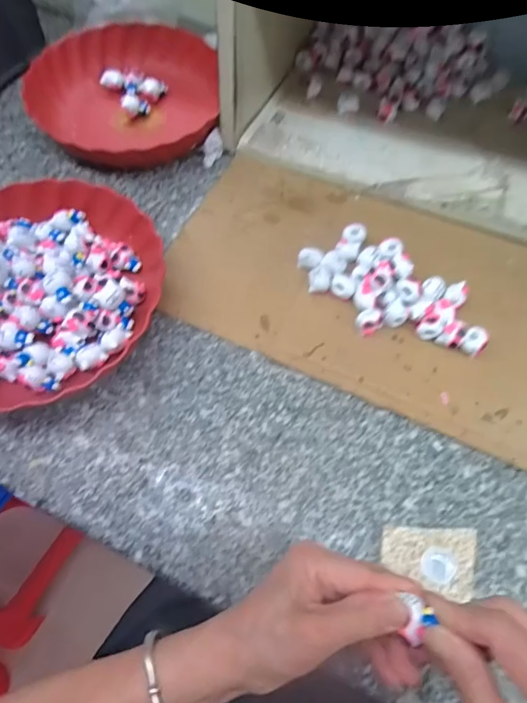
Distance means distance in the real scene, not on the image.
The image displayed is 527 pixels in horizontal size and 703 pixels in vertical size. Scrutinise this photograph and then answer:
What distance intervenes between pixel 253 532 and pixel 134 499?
10.4 cm

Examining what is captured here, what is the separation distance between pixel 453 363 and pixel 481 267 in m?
0.137

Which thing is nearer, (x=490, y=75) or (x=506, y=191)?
(x=506, y=191)

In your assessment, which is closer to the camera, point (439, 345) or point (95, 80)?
point (439, 345)

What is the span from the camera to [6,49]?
545 mm

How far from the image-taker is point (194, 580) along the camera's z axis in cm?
32.9

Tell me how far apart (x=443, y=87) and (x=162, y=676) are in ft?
2.292

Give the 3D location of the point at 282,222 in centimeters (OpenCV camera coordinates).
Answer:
(2.2, -14.7, 48.0)

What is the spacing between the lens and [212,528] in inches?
13.57

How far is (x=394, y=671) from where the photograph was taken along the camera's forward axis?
23.5cm

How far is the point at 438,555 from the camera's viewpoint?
329 millimetres

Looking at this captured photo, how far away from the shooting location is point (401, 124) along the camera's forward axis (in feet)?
1.797

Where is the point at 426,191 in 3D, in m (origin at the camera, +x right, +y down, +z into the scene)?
(0.186, -0.183, 0.479)

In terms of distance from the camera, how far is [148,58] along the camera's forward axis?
1.929 ft

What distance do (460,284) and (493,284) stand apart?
67 millimetres

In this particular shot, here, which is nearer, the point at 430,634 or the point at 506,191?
the point at 430,634

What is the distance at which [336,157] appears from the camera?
1.684 feet

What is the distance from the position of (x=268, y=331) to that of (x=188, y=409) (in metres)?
0.109

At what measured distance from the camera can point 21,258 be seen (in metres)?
0.401

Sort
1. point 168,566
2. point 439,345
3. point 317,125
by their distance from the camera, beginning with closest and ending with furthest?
point 168,566 → point 439,345 → point 317,125

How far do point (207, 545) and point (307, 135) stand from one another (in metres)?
0.480

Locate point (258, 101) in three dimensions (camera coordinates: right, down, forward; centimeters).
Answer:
(-0.6, -31.0, 52.1)

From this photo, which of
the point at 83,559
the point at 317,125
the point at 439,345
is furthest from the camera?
the point at 83,559
